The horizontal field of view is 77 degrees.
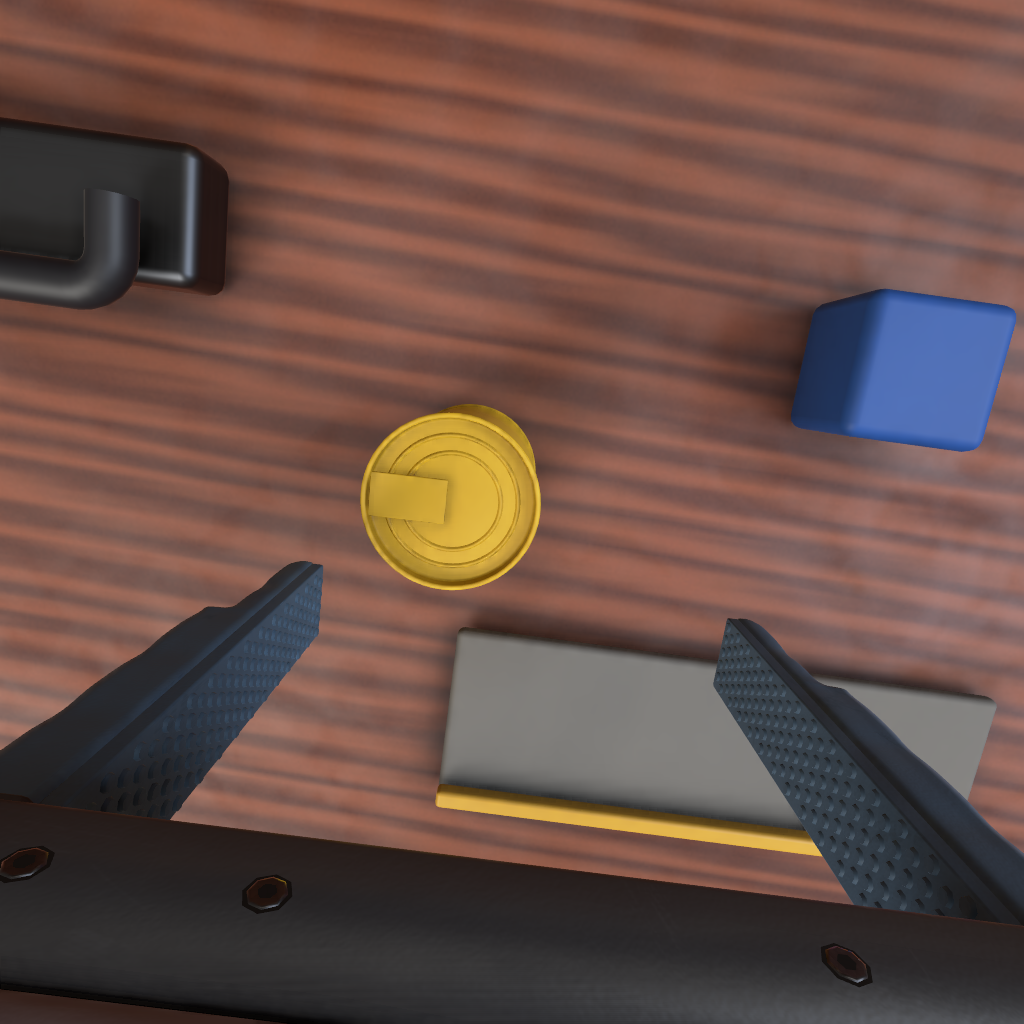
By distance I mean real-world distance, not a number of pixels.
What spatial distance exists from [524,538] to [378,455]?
2.04 inches

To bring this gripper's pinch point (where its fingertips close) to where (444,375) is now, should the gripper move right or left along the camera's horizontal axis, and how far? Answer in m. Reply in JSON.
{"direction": "left", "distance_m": 0.031}

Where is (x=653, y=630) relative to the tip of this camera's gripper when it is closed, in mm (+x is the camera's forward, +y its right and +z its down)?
(82, 61, 17)

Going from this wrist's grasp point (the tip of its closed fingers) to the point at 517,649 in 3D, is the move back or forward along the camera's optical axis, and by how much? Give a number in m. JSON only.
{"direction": "forward", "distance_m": 0.072}

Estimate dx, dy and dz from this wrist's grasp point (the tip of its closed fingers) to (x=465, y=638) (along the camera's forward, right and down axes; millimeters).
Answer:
(71, -23, 18)

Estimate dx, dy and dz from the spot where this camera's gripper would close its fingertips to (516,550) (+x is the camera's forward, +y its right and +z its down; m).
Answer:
(-0.003, -0.002, -0.024)

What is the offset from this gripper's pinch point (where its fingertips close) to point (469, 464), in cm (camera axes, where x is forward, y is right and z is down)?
(-0.8, -1.6, -5.1)

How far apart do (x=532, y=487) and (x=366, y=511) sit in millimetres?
52

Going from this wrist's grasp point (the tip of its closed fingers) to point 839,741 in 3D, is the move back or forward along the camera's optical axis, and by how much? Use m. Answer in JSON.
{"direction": "back", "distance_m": 0.072}

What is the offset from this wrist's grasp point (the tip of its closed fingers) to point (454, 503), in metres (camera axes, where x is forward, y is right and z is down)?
(-0.006, -0.021, -0.039)

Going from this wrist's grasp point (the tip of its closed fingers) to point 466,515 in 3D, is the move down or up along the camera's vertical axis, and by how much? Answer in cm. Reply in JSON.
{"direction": "up", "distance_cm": 3.6}

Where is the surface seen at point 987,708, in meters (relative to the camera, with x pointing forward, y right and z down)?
(0.279, 0.208, 0.086)

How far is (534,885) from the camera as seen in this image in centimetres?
6.9

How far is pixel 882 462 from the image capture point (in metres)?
0.270

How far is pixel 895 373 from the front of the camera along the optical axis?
8.44 inches

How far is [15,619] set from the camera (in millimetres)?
290

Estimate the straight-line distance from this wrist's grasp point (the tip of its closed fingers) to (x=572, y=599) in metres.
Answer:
0.083

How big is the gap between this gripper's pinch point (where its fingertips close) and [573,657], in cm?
8.0

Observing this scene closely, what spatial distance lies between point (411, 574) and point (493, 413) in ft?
0.261

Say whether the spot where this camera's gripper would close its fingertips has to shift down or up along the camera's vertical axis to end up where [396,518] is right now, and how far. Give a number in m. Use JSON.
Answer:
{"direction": "up", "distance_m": 0.035}
